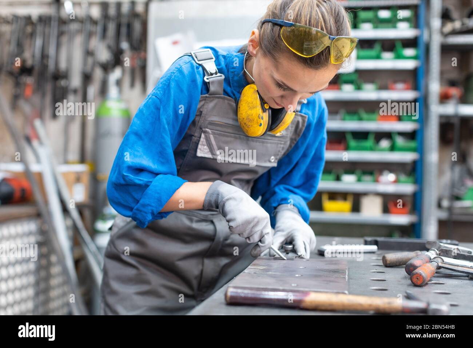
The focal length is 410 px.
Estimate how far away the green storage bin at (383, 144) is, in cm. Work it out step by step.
Edge pixels: (375, 144), (392, 144)
Physical span ≈ 14.3 cm
Apparent span = 392 - 375 = 17 px
Depth = focal length × physical span / apparent span = 410 × 14.3 / 17 = 344.9 cm
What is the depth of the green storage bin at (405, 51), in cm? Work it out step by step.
Edge pixels: (393, 51), (417, 51)
Physical span ≈ 20.1 cm
Apparent span = 417 - 393 = 24 px
Depth = focal length × physical span / apparent span = 410 × 20.1 / 24 = 343.4 cm
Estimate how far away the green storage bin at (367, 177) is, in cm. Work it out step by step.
Edge pixels: (358, 177), (375, 177)
Physical span ≈ 13.9 cm
Apparent span = 375 - 358 = 17 px
Depth = focal length × physical span / apparent span = 410 × 13.9 / 17 = 335.2 cm
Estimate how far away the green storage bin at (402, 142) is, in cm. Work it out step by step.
Edge pixels: (392, 142), (416, 142)
Physical span ≈ 20.1 cm
Apparent span = 416 - 392 = 24 px
Depth = focal length × physical span / apparent span = 410 × 20.1 / 24 = 343.4 cm
